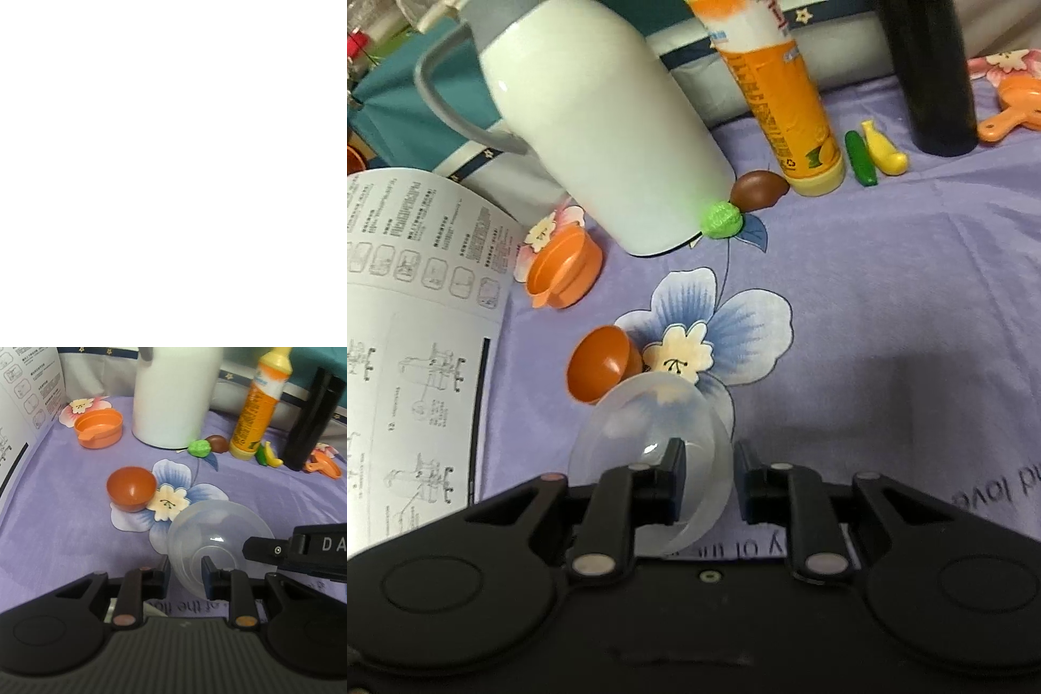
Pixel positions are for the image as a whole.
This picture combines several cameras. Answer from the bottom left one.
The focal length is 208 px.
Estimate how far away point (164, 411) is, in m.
0.308
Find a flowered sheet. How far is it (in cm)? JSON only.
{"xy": [57, 512], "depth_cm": 24.5}
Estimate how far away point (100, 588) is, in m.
0.081
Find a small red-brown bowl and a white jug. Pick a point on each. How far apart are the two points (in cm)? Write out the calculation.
Small red-brown bowl: at (131, 489), depth ≈ 27.4 cm
White jug: at (174, 386), depth ≈ 27.5 cm
Gap across the image ≈ 16.7 cm
Depth gap = 27.5 - 27.4 = 0.1 cm
Straight-line distance = √(gap across the image² + depth gap²) = √(16.7² + 0.1²) = 16.7 cm
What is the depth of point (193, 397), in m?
0.296
